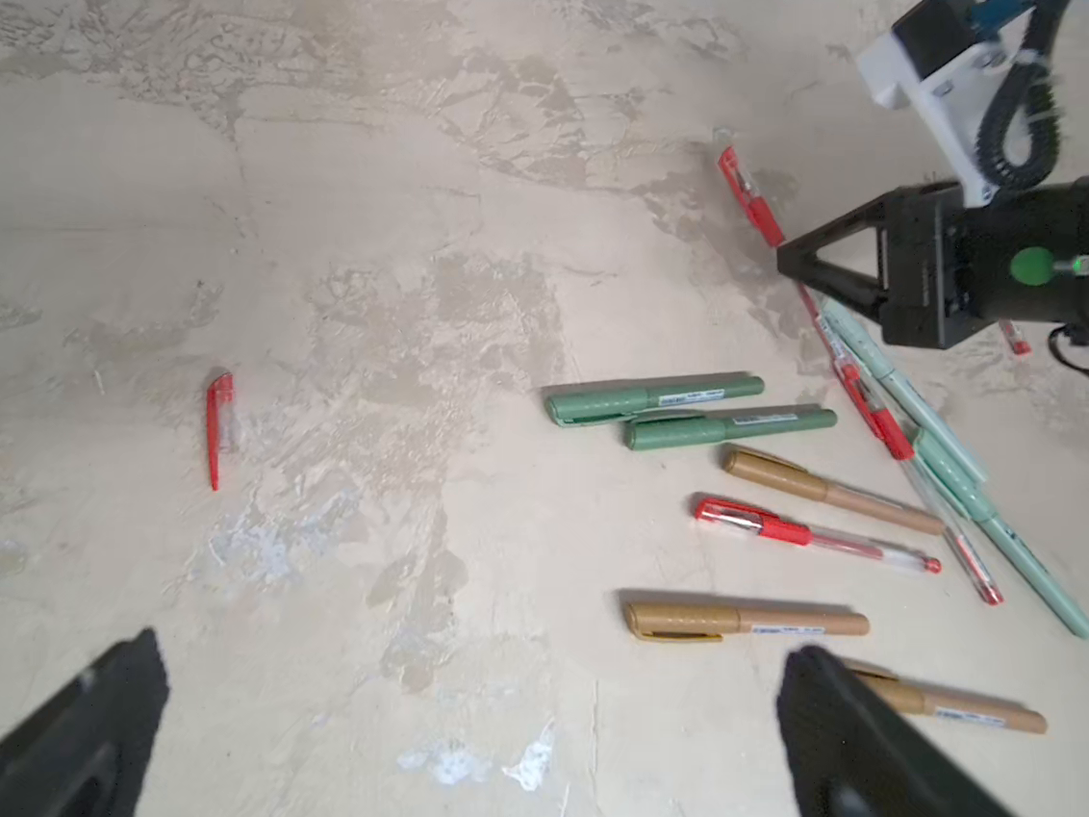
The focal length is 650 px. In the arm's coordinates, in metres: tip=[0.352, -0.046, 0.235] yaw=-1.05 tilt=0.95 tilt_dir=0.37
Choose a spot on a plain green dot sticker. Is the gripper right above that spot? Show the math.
Plain green dot sticker: at (1028, 267)
Spot straight below the gripper: (361, 674)
Offset right in the picture ≈ 0.257 m
Offset up in the picture ≈ 0.141 m
Picture right, in the arm's axes = (cos(yaw), sin(yaw)) = (cos(-1.05), sin(-1.05)) = (0.498, -0.867)
Picture up, in the arm's axes = (-sin(yaw), cos(yaw)) = (0.867, 0.498)
Move = offset right * picture right + offset up * picture up = 0.257 * (0.498, -0.867) + 0.141 * (0.867, 0.498) = (0.250, -0.153) m
Target = tip + move = (0.352, -0.046) + (0.250, -0.153) = (0.602, -0.199) m
Distance to move = sqrt(0.250^2 + (-0.153)^2) = 0.293 m
Lined up (within 0.02 m)? 0.293 >= 0.02, so no
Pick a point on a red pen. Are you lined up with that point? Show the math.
Red pen: at (740, 515)
Spot straight below the gripper: (361, 674)
Offset right in the picture ≈ 0.197 m
Offset up in the picture ≈ 0.070 m
Picture right, in the arm's axes = (cos(yaw), sin(yaw)) = (cos(-1.05), sin(-1.05)) = (0.498, -0.867)
Picture up, in the arm's axes = (-sin(yaw), cos(yaw)) = (0.867, 0.498)
Move = offset right * picture right + offset up * picture up = 0.197 * (0.498, -0.867) + 0.070 * (0.867, 0.498) = (0.159, -0.136) m
Target = tip + move = (0.352, -0.046) + (0.159, -0.136) = (0.511, -0.182) m
Distance to move = sqrt(0.159^2 + (-0.136)^2) = 0.209 m
Lined up (within 0.02 m)? 0.209 >= 0.02, so no
